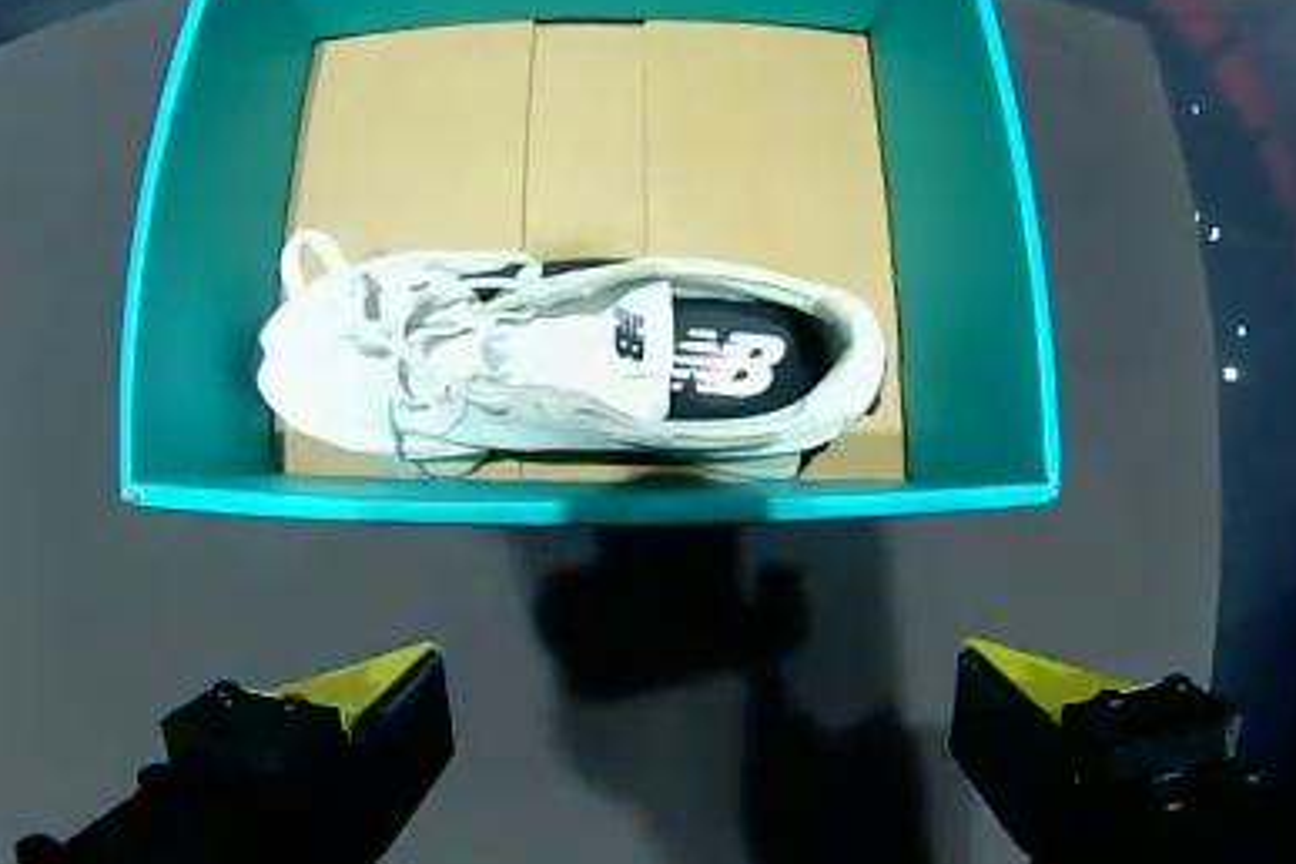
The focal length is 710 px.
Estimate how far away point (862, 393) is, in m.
0.264
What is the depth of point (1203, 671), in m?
0.413
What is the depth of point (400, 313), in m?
0.276
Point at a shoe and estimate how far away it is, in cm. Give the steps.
Pixel: (430, 360)
Edges: (564, 457), (579, 264)
Size in pixels = sqrt((579 - 564)**2 + (457 - 264)**2) = 194 px
Actual size ~ 7.5 cm
Depth = focal length * actual size / size in pixels = 710 * 7.5 / 194 = 27.4 cm
